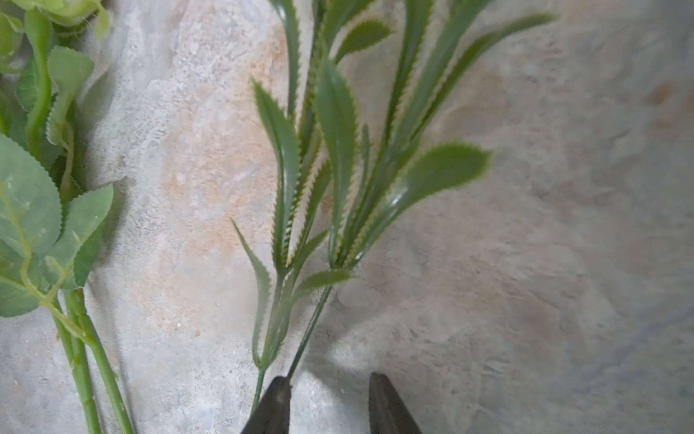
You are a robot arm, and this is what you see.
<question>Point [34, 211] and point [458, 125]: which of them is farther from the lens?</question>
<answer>point [34, 211]</answer>
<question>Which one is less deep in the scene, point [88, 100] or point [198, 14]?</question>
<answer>point [198, 14]</answer>
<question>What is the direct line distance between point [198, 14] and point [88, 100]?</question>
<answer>approx. 8.8 cm</answer>
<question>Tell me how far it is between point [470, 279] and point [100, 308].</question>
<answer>approx. 19.8 cm</answer>
